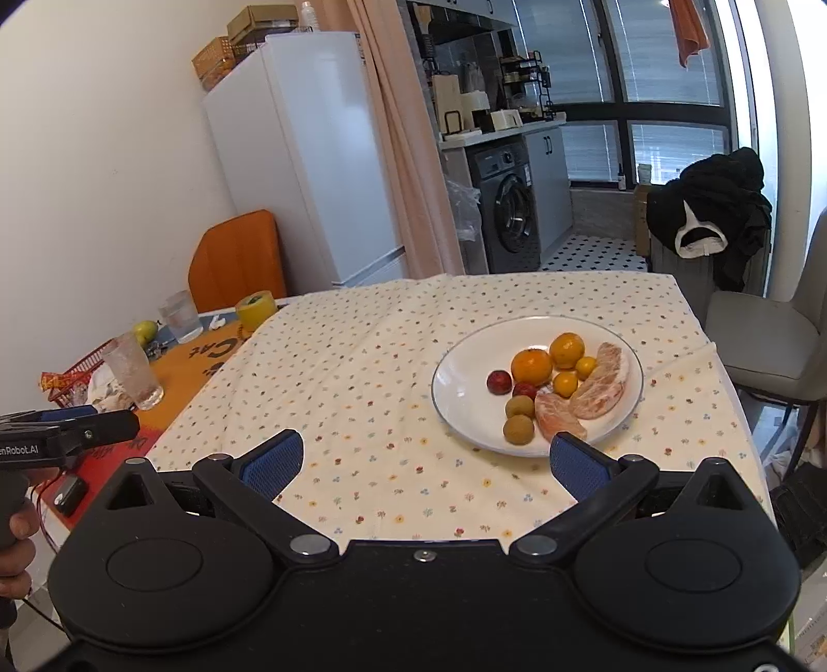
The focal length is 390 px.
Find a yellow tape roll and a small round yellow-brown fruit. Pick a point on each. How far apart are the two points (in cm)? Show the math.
Yellow tape roll: pixel (254, 309), depth ≈ 67.1 cm
Small round yellow-brown fruit: pixel (518, 430), depth ≈ 32.0 cm
Gap across the image ≈ 42.3 cm
Depth gap = 67.1 − 32.0 = 35.1 cm
Distance = √(gap across the image² + depth gap²) = √(42.3² + 35.1²) = 55.0 cm
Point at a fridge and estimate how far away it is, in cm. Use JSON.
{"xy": [291, 117], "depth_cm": 93.3}
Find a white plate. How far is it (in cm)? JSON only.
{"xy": [475, 414], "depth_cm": 36.8}
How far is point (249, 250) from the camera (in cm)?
121.2
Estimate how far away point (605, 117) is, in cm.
214.0
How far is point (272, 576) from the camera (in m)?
0.047
